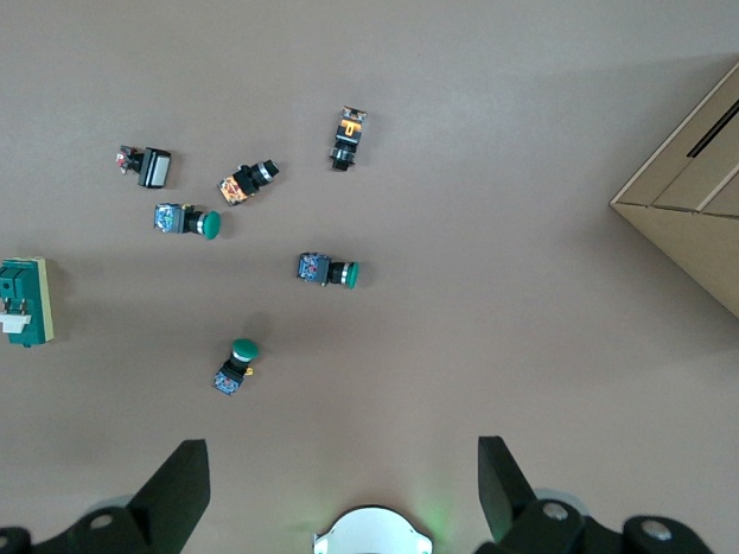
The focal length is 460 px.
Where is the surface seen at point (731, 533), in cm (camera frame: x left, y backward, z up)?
(-57.6, -72.0, -40.8)

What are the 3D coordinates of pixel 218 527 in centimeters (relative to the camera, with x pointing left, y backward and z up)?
(24.5, -74.4, -40.8)

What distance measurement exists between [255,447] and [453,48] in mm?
635

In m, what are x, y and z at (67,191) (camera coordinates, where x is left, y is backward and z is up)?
(0.414, -0.627, 0.117)

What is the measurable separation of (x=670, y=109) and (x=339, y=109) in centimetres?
42.7

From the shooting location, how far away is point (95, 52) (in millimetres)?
587

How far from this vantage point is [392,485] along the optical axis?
0.717m

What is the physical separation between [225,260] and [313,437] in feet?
0.978

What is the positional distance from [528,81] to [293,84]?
300mm

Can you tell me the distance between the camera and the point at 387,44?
0.576 meters

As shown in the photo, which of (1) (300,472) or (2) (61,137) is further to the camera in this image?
(1) (300,472)

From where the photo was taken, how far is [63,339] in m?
0.677

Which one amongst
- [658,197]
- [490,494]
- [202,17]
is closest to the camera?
[490,494]

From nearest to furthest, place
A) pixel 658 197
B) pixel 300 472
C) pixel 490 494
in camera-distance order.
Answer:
pixel 490 494, pixel 658 197, pixel 300 472

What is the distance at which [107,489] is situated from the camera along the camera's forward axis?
0.733 meters

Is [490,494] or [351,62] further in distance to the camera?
[351,62]

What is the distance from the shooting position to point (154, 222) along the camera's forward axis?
0.608 m

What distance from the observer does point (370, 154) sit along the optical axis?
606mm

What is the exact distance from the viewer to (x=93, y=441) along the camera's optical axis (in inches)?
28.12

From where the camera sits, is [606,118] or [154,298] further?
[154,298]

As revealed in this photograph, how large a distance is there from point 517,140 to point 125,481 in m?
0.782

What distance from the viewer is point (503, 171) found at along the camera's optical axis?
606 millimetres

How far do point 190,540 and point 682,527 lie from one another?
0.840m
